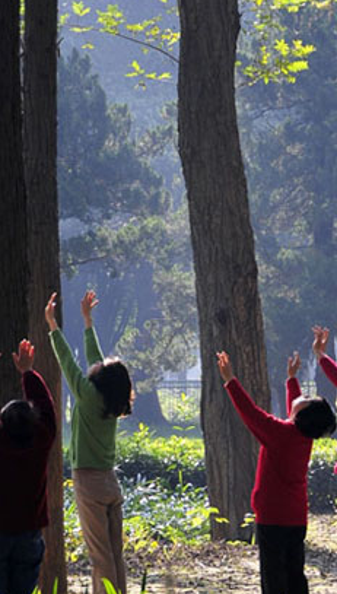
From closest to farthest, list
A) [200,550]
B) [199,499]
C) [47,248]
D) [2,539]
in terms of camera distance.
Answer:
1. [2,539]
2. [47,248]
3. [200,550]
4. [199,499]

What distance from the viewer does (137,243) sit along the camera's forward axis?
76480 mm

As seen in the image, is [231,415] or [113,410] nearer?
[113,410]

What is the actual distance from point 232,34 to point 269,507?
14548mm

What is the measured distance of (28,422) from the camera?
44.9 ft

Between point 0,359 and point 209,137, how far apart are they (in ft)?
47.6

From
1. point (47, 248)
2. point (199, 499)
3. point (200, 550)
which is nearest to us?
point (47, 248)

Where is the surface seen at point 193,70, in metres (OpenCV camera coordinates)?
(0.26, -2.33, 29.75)

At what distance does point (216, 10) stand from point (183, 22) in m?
0.45

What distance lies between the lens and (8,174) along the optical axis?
15.5 meters

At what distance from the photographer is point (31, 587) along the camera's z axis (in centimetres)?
1449

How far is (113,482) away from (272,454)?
173 centimetres

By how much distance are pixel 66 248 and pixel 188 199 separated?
45.7 m

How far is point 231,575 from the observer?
26044mm

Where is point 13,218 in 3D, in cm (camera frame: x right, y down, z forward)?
(-83, -42, 1554)

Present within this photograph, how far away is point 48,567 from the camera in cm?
1829

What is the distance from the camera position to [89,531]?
17101 mm

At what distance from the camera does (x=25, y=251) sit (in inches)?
613

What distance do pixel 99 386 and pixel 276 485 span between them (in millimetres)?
1291

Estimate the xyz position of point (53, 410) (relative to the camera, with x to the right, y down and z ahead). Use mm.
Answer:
(-581, 574, 14537)

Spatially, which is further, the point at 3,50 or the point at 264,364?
the point at 264,364

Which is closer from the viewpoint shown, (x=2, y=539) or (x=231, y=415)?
(x=2, y=539)

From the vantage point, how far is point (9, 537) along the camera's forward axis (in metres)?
14.1
